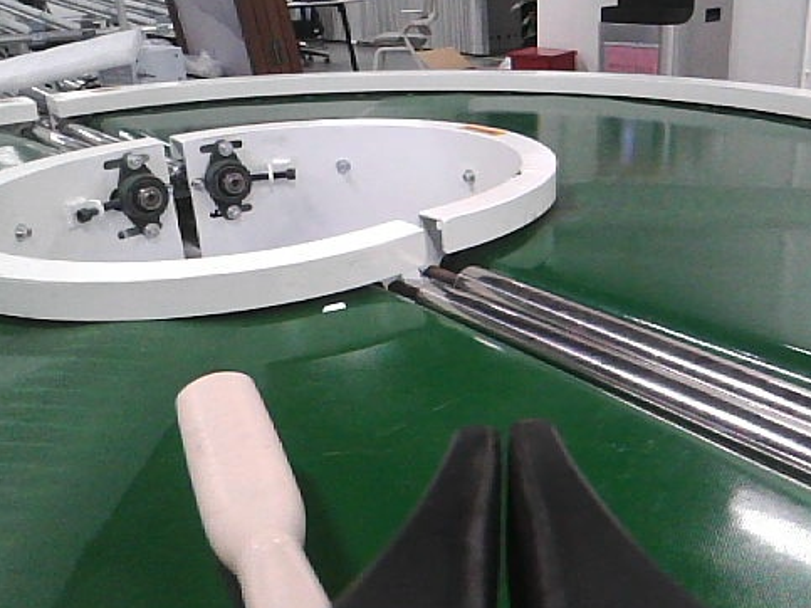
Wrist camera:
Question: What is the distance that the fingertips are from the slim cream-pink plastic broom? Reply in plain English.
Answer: Distance is 253 millimetres.

